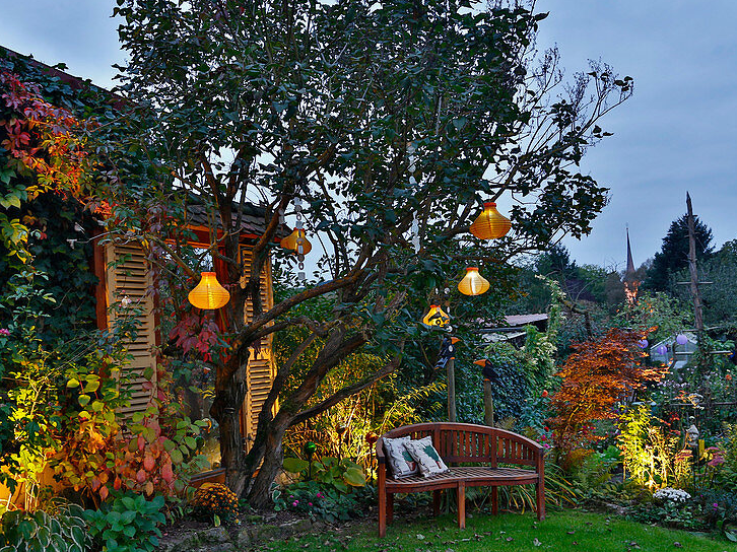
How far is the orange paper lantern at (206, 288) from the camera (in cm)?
423.0
